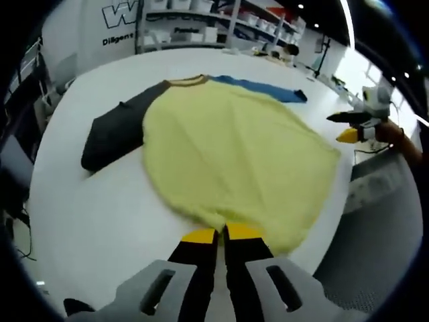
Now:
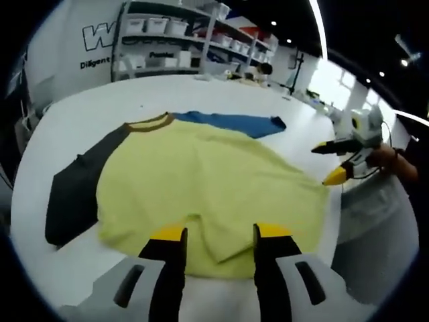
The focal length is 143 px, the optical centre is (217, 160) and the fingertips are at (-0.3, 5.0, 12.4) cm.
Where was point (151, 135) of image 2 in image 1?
[189, 89]
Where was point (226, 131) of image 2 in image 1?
[255, 93]
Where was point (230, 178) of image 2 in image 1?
[259, 124]
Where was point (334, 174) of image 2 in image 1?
[347, 132]
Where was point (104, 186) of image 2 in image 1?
[149, 122]
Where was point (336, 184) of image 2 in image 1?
[348, 141]
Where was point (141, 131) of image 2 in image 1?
[180, 86]
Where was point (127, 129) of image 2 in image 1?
[167, 84]
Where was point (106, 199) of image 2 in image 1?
[151, 130]
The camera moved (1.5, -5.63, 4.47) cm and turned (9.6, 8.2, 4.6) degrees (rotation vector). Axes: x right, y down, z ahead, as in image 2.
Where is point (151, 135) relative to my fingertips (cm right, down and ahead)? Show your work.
Same point in image 1: (189, 89)
Lens distortion: too large to triangulate
Estimated depth ≈ 26.7 cm
Right of the camera ≈ -13.6 cm
Down from the camera ≈ -5.2 cm
From the fingertips = (right, down, depth) - fingertips = (-13.6, -5.2, 26.7) - (-0.3, 5.0, 12.4) = (-13.3, -10.2, 14.3) cm
Between the fingers? no
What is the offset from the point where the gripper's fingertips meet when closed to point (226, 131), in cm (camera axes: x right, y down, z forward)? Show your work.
Same point in image 1: (255, 93)
Lens distortion: too large to triangulate
Estimated depth ≈ 33.3 cm
Right of the camera = (x - centre x) × depth / focal length = (226 - 217) × 33.3 / 143 = 2.1 cm
Down from the camera = (y - centre y) × depth / focal length = (131 - 160) × 33.3 / 143 = -6.8 cm
From the fingertips = (right, down, depth) - fingertips = (2.1, -6.8, 33.3) - (-0.3, 5.0, 12.4) = (2.4, -11.8, 20.9) cm
Between the fingers? no
